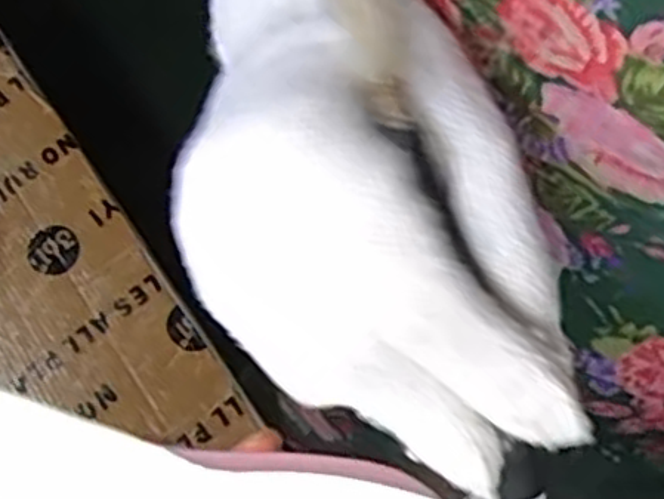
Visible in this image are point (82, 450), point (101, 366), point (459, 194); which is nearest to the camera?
point (459, 194)

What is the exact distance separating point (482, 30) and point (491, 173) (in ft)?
0.180

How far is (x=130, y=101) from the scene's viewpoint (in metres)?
0.985

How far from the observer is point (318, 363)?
8.55 inches

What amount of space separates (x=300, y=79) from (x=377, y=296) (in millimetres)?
51

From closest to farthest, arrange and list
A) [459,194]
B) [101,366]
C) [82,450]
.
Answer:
[459,194] → [82,450] → [101,366]

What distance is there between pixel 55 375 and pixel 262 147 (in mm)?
389

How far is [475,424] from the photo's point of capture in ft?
0.736

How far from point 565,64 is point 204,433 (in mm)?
368

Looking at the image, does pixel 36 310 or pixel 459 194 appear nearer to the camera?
pixel 459 194

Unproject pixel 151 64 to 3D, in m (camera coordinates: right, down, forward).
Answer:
(-0.196, -0.201, 0.993)

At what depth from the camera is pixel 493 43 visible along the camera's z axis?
0.265 metres

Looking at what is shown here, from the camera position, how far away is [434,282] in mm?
204

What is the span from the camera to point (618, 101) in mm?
241

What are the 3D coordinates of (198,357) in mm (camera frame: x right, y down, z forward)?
(-83, 67, 568)

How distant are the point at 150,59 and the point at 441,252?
839 mm

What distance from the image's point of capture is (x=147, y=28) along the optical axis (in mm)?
976

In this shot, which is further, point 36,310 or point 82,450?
point 36,310

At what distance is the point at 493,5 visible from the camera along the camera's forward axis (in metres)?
0.250

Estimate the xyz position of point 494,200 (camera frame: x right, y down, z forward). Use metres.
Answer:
(0.037, -0.011, 0.228)

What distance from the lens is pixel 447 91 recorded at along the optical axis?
227 mm

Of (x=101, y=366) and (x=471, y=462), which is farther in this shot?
(x=101, y=366)
